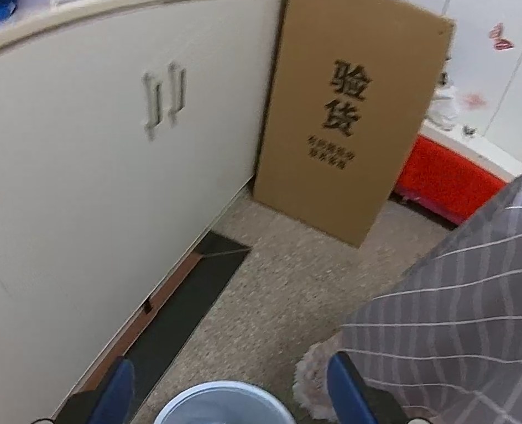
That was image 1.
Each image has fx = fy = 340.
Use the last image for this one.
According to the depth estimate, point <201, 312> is 0.89 m from the camera.
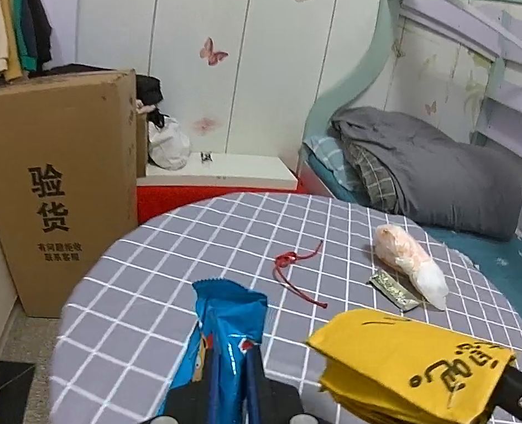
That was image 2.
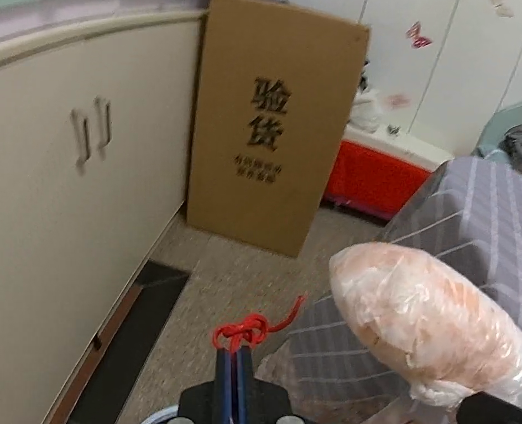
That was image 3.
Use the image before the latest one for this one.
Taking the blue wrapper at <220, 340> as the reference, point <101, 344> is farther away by 0.13 m.
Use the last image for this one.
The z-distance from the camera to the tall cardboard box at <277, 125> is 0.98 m.
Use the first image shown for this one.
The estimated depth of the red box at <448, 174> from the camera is 1.23 m.
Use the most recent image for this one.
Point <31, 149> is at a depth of 0.40 m.
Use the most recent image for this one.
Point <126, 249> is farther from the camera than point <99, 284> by 0.11 m.
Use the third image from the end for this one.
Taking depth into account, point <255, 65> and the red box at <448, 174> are 0.88 m apart.
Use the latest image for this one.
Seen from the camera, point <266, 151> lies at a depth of 1.03 m.
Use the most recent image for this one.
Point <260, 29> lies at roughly 0.82 m from the camera.
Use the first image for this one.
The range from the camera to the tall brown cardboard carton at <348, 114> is 0.93 m.
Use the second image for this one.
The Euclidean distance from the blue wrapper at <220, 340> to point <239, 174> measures 1.33 m.
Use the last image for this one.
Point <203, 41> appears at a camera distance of 0.92 m.
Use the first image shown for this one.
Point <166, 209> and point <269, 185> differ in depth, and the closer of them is point <166, 209>.
